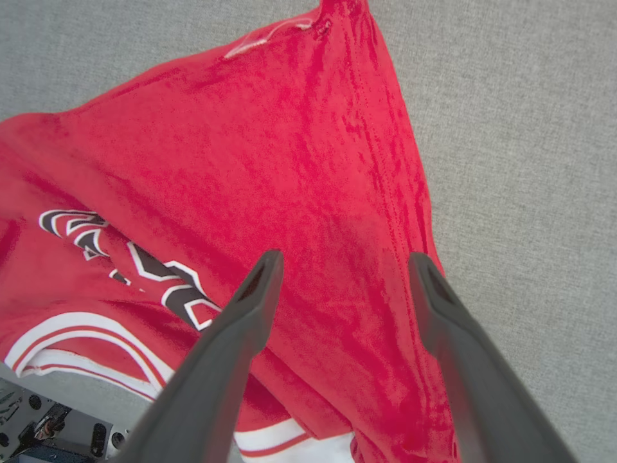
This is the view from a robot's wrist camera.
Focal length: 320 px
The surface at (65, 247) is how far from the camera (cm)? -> 21.2 centimeters
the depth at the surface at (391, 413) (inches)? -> 7.1 inches
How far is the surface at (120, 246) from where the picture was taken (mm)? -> 184 millimeters
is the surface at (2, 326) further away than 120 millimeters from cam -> yes
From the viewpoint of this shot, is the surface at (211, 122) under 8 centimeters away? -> no
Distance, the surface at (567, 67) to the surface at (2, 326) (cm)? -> 40.9 centimeters
